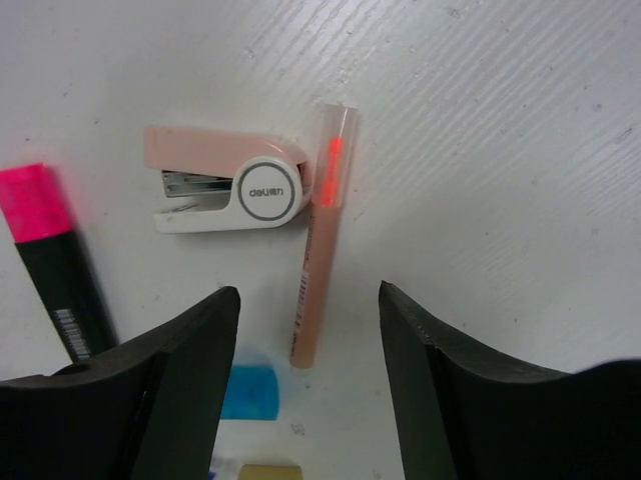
1. Range to the small pink stapler, in inches?
Roughly 5.5 in.
2. Range to the peach pen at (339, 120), in inches?
Roughly 6.1 in.
3. Sideways move to line up with the small pink stapler, please. Measure in inches.
Left 0.8 in.
